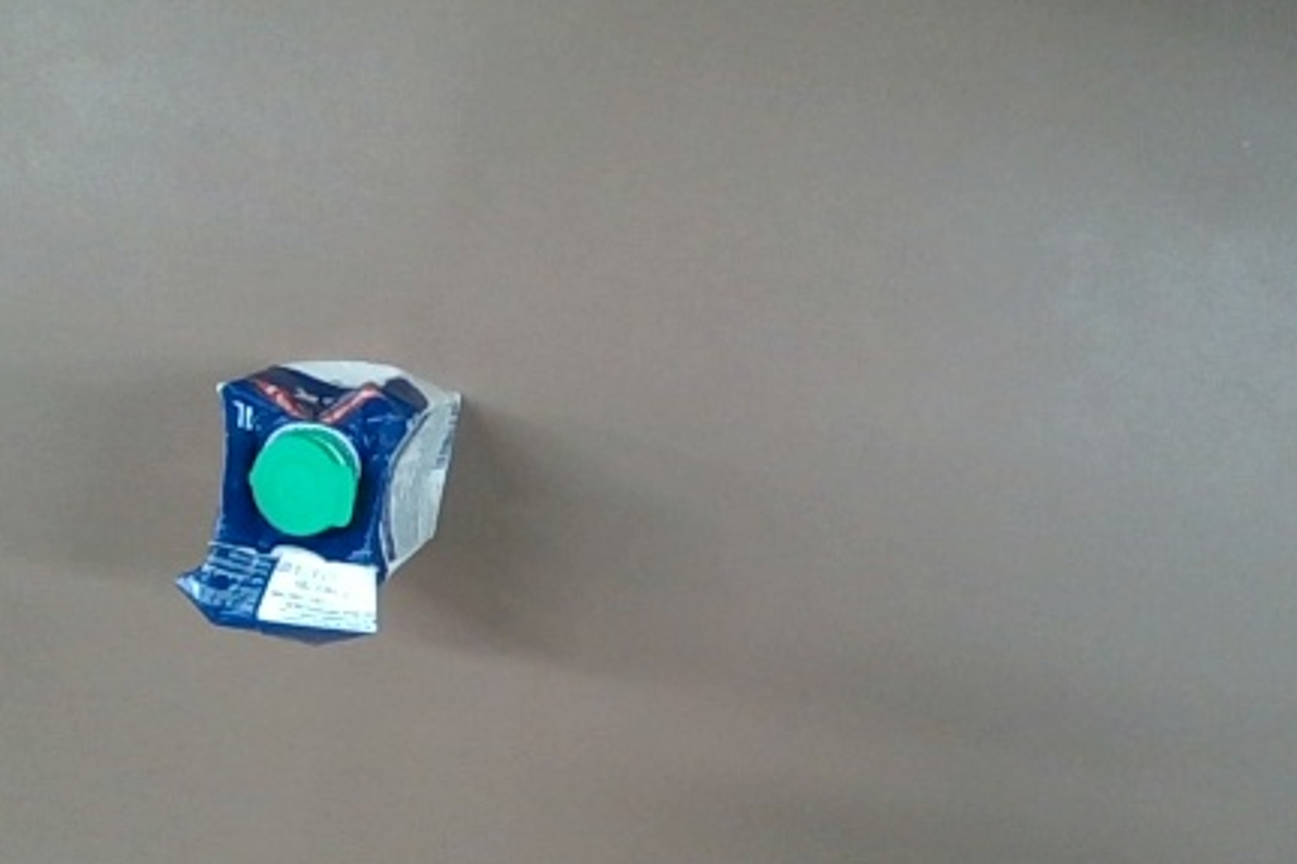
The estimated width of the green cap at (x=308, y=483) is 1.4 in.
